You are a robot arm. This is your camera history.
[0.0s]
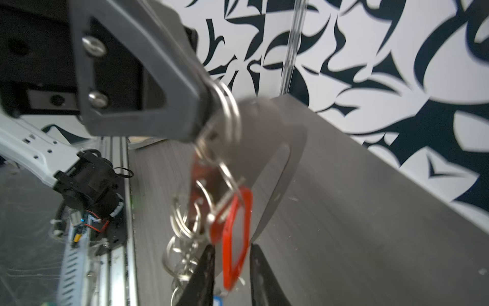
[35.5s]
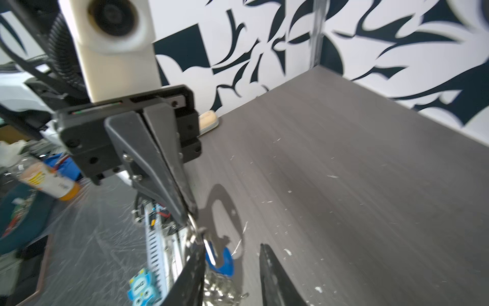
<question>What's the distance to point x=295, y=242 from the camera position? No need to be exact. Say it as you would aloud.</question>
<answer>Thirty-seven centimetres</answer>
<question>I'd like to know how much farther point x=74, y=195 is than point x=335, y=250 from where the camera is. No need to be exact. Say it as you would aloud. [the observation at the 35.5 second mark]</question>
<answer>Twenty-six centimetres</answer>
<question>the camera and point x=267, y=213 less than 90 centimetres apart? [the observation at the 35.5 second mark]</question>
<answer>Yes</answer>
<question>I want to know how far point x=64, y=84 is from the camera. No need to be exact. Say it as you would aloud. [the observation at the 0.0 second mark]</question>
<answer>Nine centimetres</answer>
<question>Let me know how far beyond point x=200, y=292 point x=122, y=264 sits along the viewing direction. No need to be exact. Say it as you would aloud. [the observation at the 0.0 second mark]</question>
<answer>Twenty-eight centimetres</answer>
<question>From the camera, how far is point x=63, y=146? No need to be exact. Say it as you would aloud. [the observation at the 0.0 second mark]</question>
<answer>Thirty-two centimetres</answer>
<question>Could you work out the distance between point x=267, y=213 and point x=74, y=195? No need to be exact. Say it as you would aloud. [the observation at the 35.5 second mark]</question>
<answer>Sixty-eight centimetres</answer>
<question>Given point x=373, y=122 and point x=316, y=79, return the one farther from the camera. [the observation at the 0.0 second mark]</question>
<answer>Point x=316, y=79</answer>
